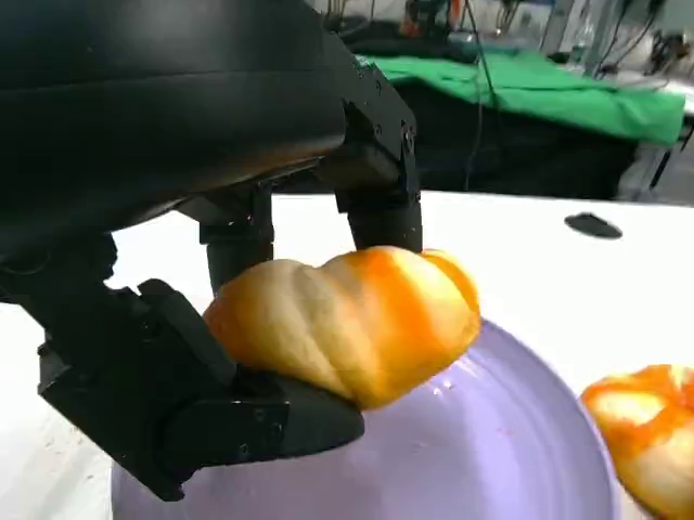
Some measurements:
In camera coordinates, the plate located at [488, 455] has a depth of 0.20 metres.
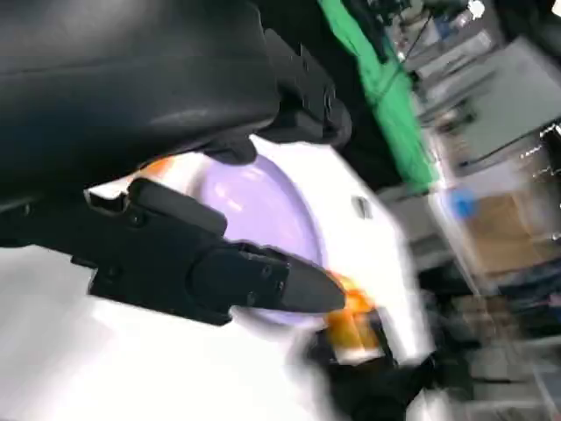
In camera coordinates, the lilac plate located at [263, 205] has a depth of 0.41 metres.
